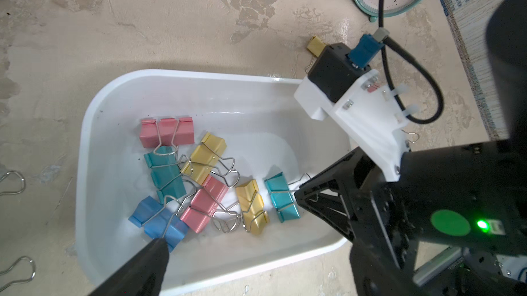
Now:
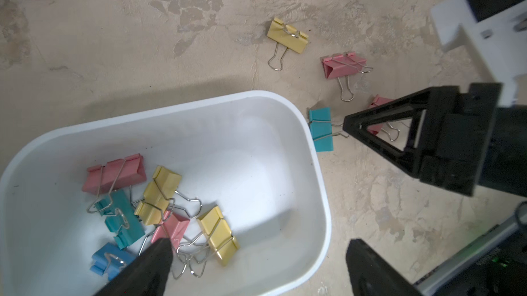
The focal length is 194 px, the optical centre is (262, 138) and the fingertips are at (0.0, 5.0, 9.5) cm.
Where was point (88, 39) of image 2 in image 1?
[158, 8]
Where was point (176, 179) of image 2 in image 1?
[223, 147]
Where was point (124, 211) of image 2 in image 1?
[172, 167]
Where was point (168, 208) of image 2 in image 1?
[210, 173]
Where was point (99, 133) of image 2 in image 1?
[173, 84]
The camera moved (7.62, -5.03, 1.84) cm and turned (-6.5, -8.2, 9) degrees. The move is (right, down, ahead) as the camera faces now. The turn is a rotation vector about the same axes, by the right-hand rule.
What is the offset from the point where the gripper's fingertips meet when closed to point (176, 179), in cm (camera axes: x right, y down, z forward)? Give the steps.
Same point in image 1: (223, 147)
Lens distortion: small
With the camera's turn undone = (223, 147) rotated by (6.5, 8.2, -9) degrees = (251, 129)
Parallax in x = 251 − 176 = 75 px
Pixels from centre = 251 − 262 = -11 px
Depth = (focal length × move right − pixels from centre × move ahead) / parallax = (194 × 7.62 − (-11) × 1.84) / 75 = (1478.28 − (-20.24)) / 75 = 1498.52 / 75 = 20.0 cm
Right of the camera ≈ -8.9 cm
Down from the camera ≈ 3.9 cm
From the fingertips = (right, down, depth) − fingertips = (-8.9, 3.9, 20.0) − (0.0, 5.0, 9.5) = (-8.9, -1.1, 10.5) cm
Is that point where the fingertips would close? no
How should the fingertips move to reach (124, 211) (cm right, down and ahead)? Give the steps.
Same point in image 1: (172, 167)
Lens distortion: small
With the camera's turn undone = (172, 167) rotated by (6.5, 8.2, -9) degrees = (208, 155)
Parallax in x = 208 − 124 = 84 px
Pixels from centre = 208 − 262 = -54 px
Depth = (focal length × move right − pixels from centre × move ahead) / parallax = (194 × 7.62 − (-54) × 1.84) / 84 = (1478.28 − (-99.36)) / 84 = 1577.64 / 84 = 18.8 cm
Right of the camera ≈ -13.4 cm
Down from the camera ≈ 6.7 cm
From the fingertips = (right, down, depth) − fingertips = (-13.4, 6.7, 18.8) − (0.0, 5.0, 9.5) = (-13.4, 1.7, 9.3) cm
Is that point where the fingertips would close? no
